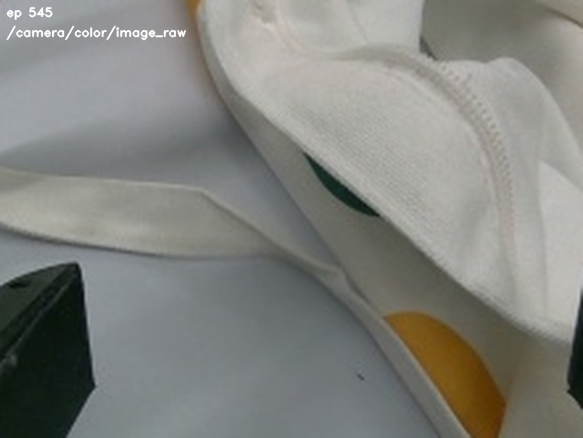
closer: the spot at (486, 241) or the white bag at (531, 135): the spot at (486, 241)
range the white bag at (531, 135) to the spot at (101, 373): 133 mm
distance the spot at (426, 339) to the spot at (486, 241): 73 mm
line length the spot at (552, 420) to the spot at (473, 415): 23 mm
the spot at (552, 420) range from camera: 156 mm
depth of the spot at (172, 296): 183 mm
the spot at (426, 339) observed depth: 179 mm
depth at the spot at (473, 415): 171 mm
